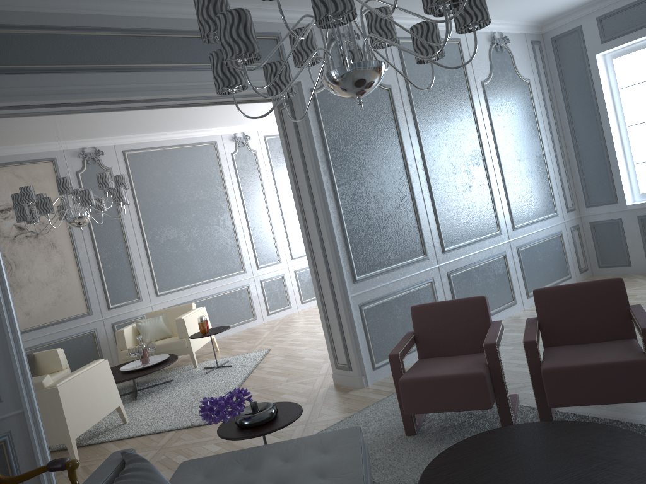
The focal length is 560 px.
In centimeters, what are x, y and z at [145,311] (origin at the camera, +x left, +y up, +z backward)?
(215, -96, -678)

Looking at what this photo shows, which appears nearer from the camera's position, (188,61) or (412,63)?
(188,61)

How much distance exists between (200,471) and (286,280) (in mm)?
5768

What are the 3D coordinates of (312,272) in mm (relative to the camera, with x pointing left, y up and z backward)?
(78, -304, -4215)

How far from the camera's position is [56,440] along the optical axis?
374cm

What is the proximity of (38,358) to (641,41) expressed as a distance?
669 cm

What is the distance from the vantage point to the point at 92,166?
260 inches

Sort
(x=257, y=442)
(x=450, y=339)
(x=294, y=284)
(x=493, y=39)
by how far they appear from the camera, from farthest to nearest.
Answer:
1. (x=294, y=284)
2. (x=493, y=39)
3. (x=257, y=442)
4. (x=450, y=339)

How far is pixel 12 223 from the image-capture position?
604cm

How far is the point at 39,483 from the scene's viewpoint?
2742mm

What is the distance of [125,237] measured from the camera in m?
6.73

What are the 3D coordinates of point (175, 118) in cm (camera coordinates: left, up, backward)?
(171, 132, -645)

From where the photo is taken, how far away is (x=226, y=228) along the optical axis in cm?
756

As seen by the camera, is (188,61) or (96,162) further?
(96,162)

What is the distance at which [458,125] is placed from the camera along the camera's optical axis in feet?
16.3

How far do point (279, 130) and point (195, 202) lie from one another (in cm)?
342

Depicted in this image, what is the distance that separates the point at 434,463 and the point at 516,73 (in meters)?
4.51

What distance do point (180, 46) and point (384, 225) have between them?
1.94 meters

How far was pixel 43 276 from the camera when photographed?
243 inches

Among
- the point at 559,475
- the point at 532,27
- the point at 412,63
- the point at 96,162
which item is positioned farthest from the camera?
the point at 96,162

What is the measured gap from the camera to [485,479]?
1971 millimetres

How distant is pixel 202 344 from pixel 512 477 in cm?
464

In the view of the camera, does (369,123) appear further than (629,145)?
No
